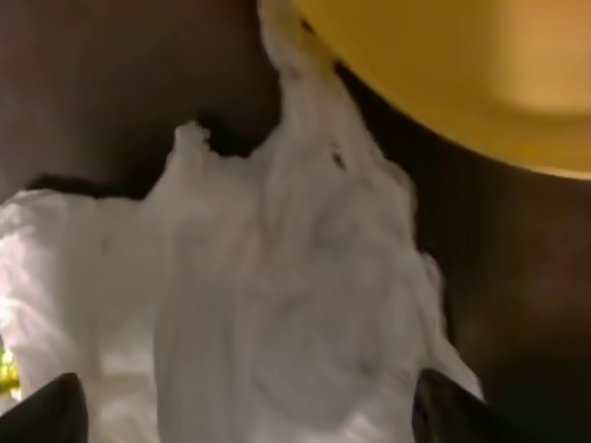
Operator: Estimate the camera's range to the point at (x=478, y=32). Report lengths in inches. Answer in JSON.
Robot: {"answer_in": 4.6}
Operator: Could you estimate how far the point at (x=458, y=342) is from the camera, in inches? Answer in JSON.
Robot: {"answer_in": 5.2}
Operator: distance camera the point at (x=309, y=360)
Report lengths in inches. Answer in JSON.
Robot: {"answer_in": 3.8}
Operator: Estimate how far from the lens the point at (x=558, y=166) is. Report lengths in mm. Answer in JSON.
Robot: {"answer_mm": 116}
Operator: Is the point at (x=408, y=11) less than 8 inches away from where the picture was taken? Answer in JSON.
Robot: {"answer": true}
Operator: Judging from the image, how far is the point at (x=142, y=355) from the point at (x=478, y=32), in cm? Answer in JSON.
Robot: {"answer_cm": 10.3}
